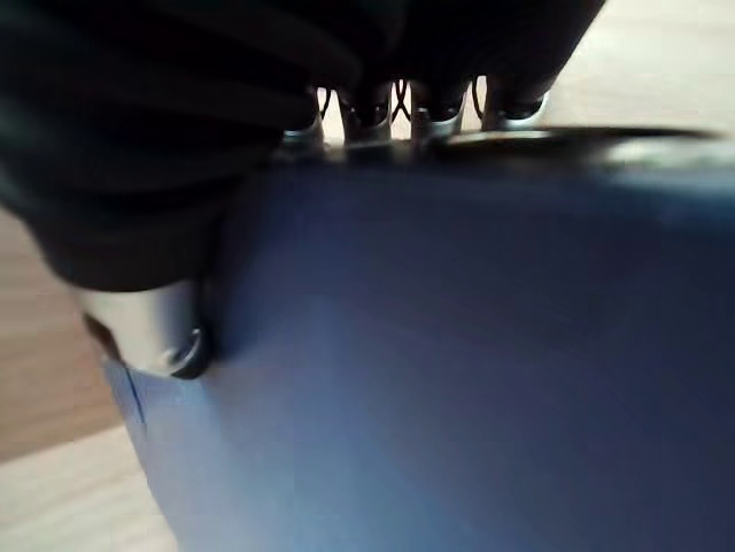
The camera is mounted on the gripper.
A string stretched from the surface at (x=202, y=331) to the surface at (x=208, y=505) would measure 9.1 centimetres.
A string stretched from the surface at (x=699, y=530) to the surface at (x=278, y=191) would measure 8.1 centimetres.
A string stretched from the surface at (x=284, y=182) to the surface at (x=339, y=516) would measure 7.7 centimetres.
Out of the surface at (x=202, y=331) and the surface at (x=278, y=191), the one further from the camera is the surface at (x=202, y=331).
From where the picture was taken, the surface at (x=208, y=505) is about 14.5 centimetres away.
The surface at (x=699, y=530) lies at roughly 4.5 centimetres from the camera.
The camera is separated from the surface at (x=324, y=468) by 8.6 centimetres.
The depth of the surface at (x=339, y=516) is 8.7 centimetres.
